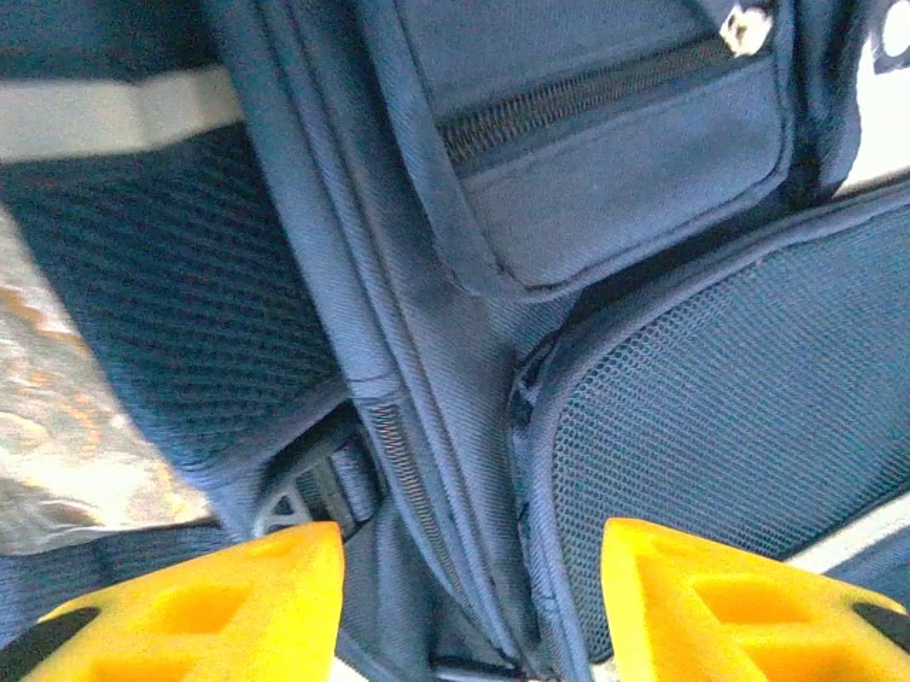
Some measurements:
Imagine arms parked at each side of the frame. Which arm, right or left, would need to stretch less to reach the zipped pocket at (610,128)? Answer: right
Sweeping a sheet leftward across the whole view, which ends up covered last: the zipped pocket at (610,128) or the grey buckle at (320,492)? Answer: the grey buckle
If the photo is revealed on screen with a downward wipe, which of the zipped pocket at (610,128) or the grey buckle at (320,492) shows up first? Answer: the zipped pocket
